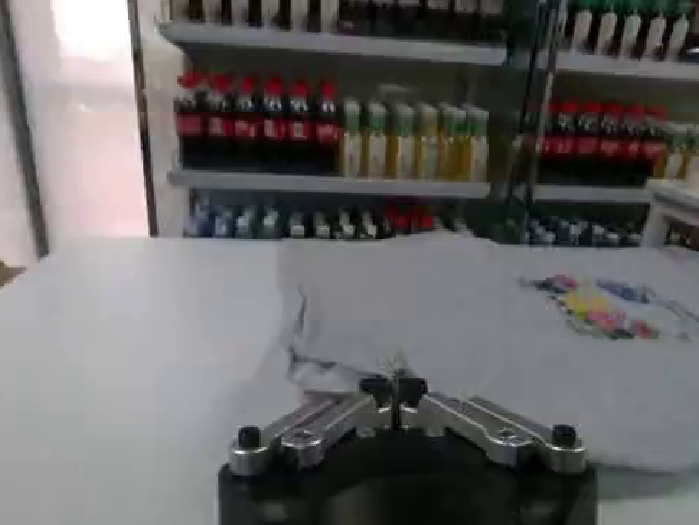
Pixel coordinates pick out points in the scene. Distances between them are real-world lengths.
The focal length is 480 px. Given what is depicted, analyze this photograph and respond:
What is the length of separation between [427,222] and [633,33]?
2.537 feet

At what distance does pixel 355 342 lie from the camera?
379 mm

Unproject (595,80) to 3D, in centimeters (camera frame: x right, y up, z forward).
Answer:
(84.1, 62.1, 159.5)

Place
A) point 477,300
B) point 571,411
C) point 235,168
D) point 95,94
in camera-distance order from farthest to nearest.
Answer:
point 95,94 > point 235,168 > point 477,300 > point 571,411

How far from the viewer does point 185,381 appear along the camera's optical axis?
32.0 centimetres

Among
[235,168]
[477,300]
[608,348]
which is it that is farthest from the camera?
[235,168]

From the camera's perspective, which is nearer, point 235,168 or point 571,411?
point 571,411

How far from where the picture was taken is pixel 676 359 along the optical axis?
38.0 cm

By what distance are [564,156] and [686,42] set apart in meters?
0.470

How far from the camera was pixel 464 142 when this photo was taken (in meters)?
1.333

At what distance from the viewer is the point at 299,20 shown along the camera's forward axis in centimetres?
121.6

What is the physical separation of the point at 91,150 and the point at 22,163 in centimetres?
25.1

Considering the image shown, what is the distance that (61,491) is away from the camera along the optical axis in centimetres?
23.3

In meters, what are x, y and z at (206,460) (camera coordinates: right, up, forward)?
(-0.077, -0.107, 0.256)

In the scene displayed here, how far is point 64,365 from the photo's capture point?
1.082 feet

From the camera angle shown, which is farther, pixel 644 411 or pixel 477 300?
pixel 477 300

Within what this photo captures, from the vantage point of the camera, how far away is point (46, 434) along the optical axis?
26.7 cm

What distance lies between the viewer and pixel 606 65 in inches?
50.88

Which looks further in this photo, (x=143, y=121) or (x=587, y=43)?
(x=587, y=43)

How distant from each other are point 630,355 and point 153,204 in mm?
1125

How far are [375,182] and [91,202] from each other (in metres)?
1.253

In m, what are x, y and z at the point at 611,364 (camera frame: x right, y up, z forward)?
(0.209, -0.081, 0.370)

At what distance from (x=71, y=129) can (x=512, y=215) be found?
161.8cm
